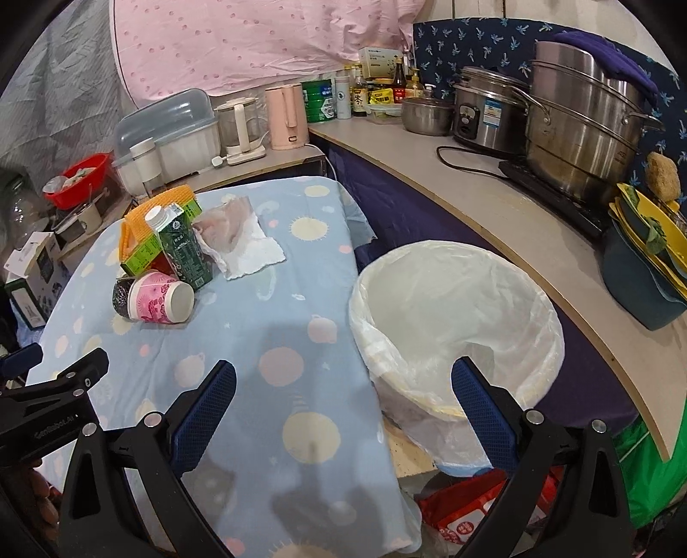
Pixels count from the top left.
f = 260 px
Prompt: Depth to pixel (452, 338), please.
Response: 437 mm

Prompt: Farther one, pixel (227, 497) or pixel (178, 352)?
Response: Pixel (178, 352)

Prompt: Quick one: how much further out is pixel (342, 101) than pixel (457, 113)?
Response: 278 mm

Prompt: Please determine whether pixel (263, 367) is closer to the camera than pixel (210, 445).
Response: No

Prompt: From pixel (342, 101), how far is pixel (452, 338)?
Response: 970 mm

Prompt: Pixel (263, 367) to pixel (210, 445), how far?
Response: 103 mm

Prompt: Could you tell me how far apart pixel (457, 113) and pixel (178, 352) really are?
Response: 860 mm

